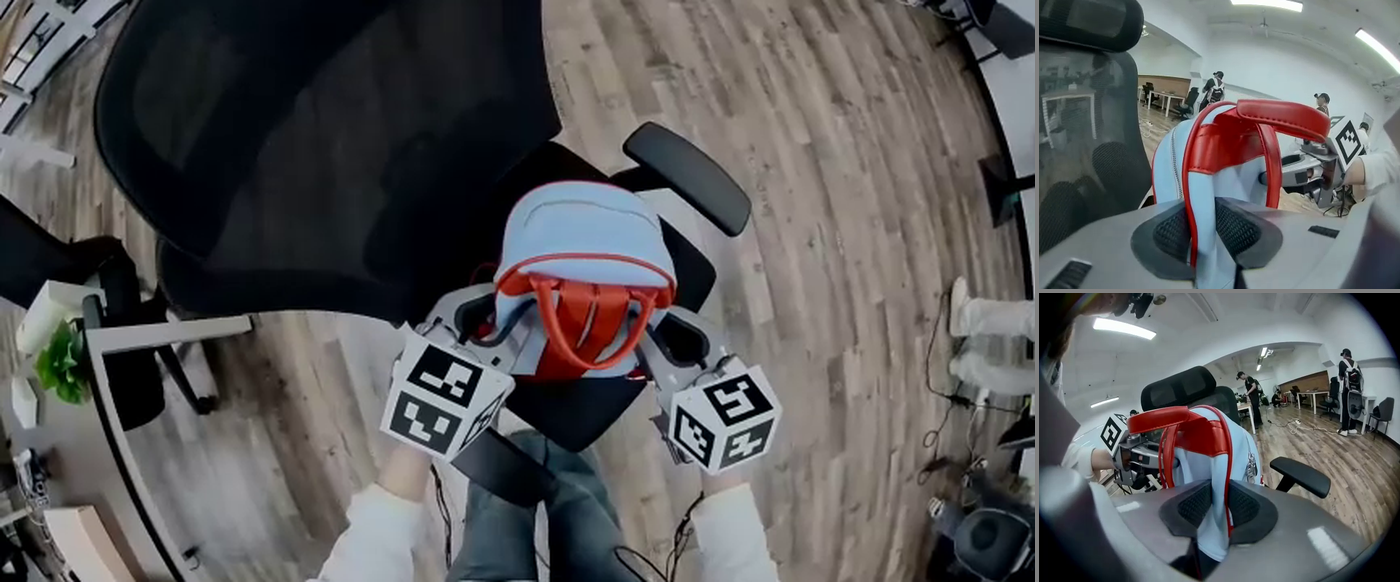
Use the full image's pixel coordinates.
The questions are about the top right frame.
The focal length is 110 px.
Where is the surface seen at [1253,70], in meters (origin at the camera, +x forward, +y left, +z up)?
(2.663, -0.974, 2.039)

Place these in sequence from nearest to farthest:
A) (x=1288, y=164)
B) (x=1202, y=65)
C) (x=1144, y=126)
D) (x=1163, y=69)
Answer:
(x=1288, y=164) → (x=1144, y=126) → (x=1202, y=65) → (x=1163, y=69)

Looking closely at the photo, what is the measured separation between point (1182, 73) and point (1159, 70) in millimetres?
1336

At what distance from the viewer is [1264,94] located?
278.9cm

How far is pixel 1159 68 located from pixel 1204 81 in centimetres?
238.9

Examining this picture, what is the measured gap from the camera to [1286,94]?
2.557 metres

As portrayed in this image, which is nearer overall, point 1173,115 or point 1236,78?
point 1236,78

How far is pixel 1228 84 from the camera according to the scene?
120.07 inches

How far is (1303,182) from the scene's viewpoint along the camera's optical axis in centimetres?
13.7

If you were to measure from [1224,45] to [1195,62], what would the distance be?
104.7 cm

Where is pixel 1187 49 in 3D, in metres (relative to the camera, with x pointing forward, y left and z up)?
(2.452, 0.834, 2.708)

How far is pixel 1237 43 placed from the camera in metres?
2.527

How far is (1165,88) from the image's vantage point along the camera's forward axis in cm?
392.7

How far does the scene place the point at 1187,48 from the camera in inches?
93.02

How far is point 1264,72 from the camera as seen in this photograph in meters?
2.583

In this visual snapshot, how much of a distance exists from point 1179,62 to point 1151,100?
2052 millimetres

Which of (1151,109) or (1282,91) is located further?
(1151,109)

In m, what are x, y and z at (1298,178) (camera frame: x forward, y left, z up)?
(0.142, -0.116, -0.050)

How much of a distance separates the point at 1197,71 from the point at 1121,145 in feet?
12.120

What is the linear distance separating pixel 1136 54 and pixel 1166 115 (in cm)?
449.3

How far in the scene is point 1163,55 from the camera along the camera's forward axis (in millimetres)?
3454

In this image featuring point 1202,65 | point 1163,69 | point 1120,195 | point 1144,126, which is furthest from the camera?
point 1163,69

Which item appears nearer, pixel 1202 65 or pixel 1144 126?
pixel 1144 126
